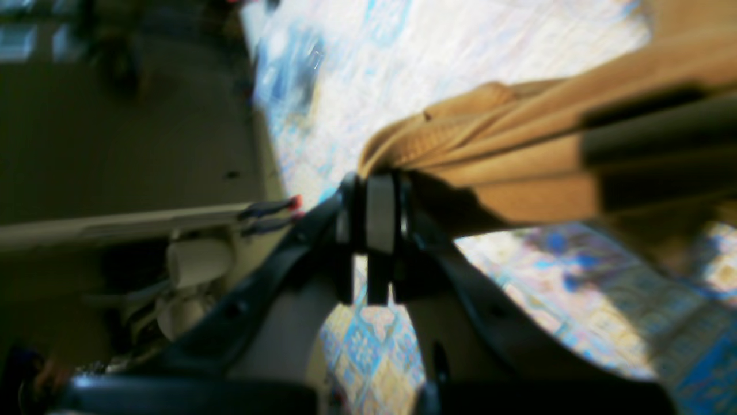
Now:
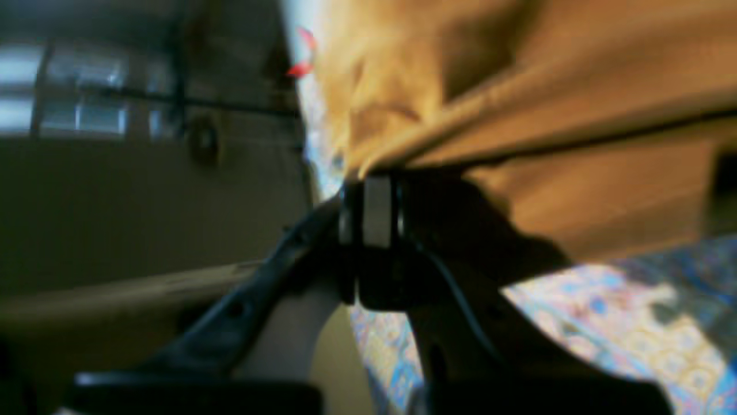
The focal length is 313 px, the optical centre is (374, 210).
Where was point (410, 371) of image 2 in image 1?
[365, 329]
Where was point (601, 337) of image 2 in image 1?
[566, 304]
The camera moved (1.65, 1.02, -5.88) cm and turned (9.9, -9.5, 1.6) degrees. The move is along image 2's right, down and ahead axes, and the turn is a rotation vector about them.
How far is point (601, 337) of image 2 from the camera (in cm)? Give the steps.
In image 1: (566, 304)
Lens distortion: small
Without the rotation = (566, 304) rotated by (-9.9, 9.5, -1.6) degrees = (670, 377)
Disparity in x = 670 - 601 = 69 px
Pixels from centre = 670 - 374 = 296 px
Depth = (focal length · move right - pixels from centre · move ahead) / disparity = (313 · 1.65 - 296 · (-5.88)) / 69 = (516.45 - (-1740.48)) / 69 = 2256.93 / 69 = 32.7 cm
